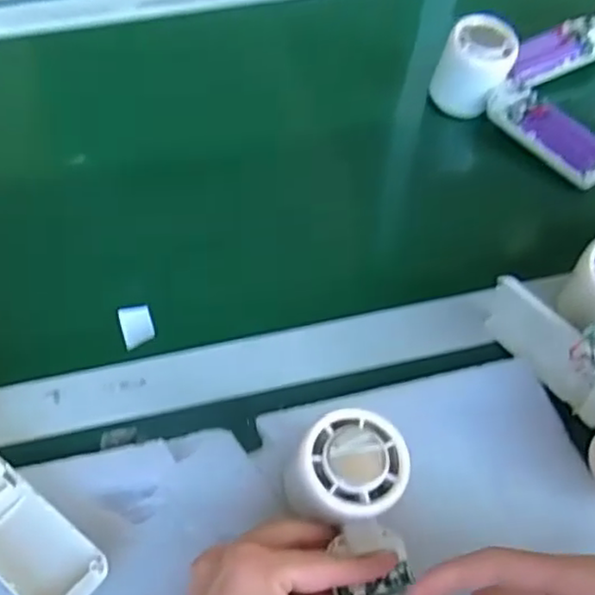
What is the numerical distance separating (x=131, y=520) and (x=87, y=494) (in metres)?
0.030

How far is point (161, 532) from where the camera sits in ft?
1.149

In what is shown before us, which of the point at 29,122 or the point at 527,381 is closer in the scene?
the point at 527,381

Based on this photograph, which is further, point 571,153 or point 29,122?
point 29,122

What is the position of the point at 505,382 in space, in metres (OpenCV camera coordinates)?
(0.129, 0.055, 0.431)

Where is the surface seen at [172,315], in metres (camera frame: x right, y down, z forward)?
(-0.188, 0.028, 0.999)

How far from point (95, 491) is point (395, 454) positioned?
6.65 inches

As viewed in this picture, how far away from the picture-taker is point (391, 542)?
33.3 centimetres

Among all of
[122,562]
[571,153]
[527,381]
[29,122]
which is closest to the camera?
[122,562]

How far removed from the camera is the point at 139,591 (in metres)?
0.331

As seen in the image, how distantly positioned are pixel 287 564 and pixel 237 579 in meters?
0.025

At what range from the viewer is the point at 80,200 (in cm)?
93.0

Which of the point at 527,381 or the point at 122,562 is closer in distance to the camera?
the point at 122,562

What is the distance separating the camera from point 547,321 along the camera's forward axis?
0.426 metres

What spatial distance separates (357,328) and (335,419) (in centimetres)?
12.0

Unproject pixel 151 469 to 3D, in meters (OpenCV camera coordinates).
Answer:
(-0.085, 0.100, 0.377)

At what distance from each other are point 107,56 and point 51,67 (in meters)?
0.072

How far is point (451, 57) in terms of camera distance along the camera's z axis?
58.8 cm

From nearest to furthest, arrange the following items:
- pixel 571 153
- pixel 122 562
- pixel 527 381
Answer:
pixel 122 562 → pixel 527 381 → pixel 571 153

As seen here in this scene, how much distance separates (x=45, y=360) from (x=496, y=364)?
0.699 metres

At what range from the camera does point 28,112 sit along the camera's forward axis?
34.29 inches

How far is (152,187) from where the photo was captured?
3.136ft

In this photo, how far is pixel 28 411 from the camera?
1.332 feet
